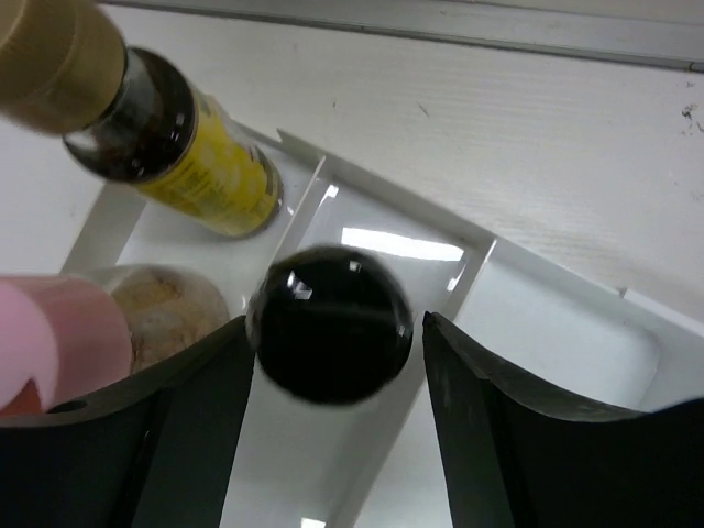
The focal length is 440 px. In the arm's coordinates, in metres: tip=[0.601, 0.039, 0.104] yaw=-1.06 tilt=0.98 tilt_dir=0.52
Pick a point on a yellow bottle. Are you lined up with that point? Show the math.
Yellow bottle: at (183, 149)
Going straight down, the gripper lands at: (338, 323)
Gap right in the picture ≈ -0.038 m
Gap up in the picture ≈ 0.047 m
Picture right, in the arm's axes = (cos(yaw), sin(yaw)) = (cos(-1.06), sin(-1.06)) = (0.489, -0.872)
Picture up, in the arm's axes = (-sin(yaw), cos(yaw)) = (0.872, 0.489)
Move = gap right × picture right + gap up × picture up = -0.038 × (0.489, -0.872) + 0.047 × (0.872, 0.489) = (0.022, 0.056) m
New position = tip + move = (0.601, 0.039) + (0.022, 0.056) = (0.623, 0.095) m
Length of the move = √(0.022² + 0.056²) = 0.060 m
Lined up (within 0.02 m)? 0.060 ≥ 0.02, so no
